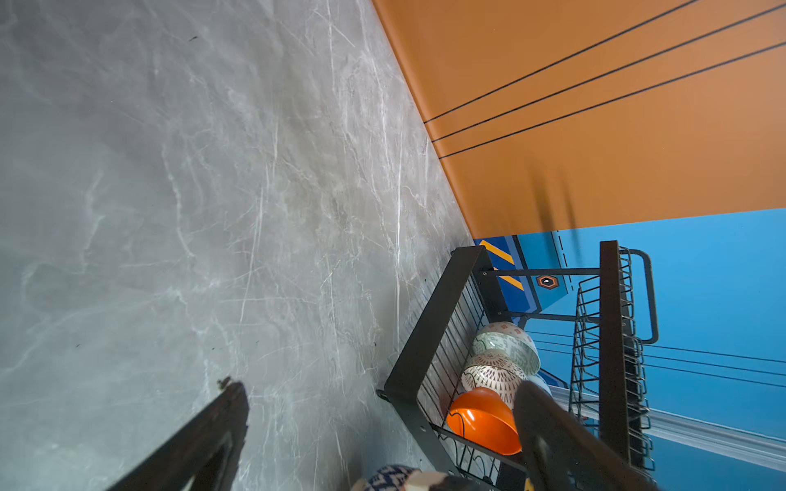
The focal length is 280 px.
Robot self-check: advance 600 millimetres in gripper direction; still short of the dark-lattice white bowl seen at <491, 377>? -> No.
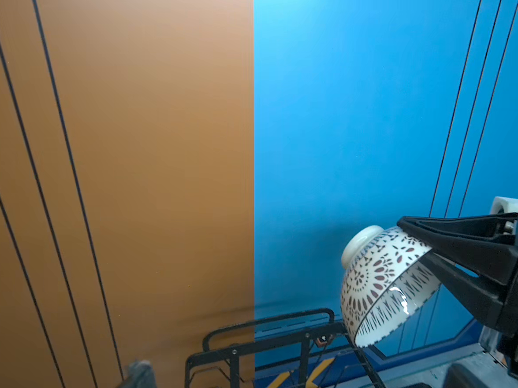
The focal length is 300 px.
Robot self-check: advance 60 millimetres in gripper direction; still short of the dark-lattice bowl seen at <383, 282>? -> Yes.
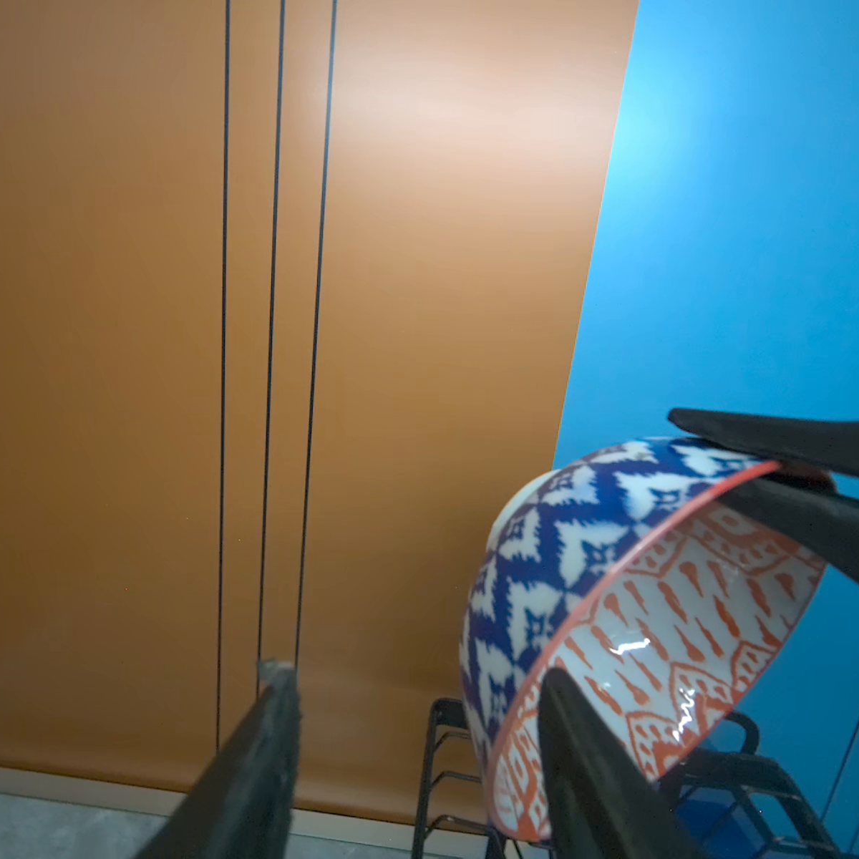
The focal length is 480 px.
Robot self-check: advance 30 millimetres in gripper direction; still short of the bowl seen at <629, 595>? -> Yes.
